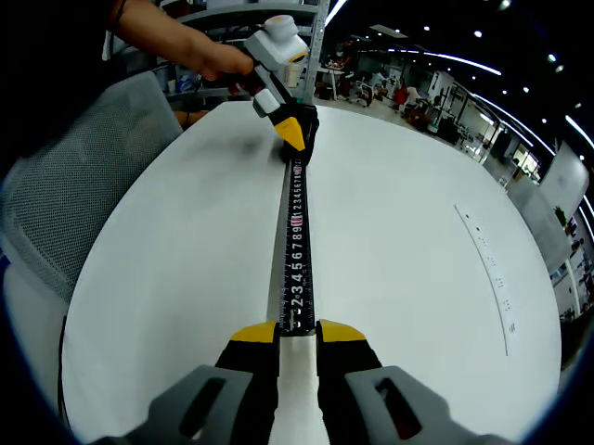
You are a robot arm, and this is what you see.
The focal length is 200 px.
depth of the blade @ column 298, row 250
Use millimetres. About 161 millimetres from the camera.
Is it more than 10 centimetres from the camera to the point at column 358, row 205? yep
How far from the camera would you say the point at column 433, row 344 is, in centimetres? About 14.0 centimetres.
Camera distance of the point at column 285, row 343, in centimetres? Maybe 13.5 centimetres.
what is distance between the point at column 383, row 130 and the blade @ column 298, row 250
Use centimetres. About 53.1 centimetres apart.
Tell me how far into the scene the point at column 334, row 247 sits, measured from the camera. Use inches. I'd say 8.0 inches.
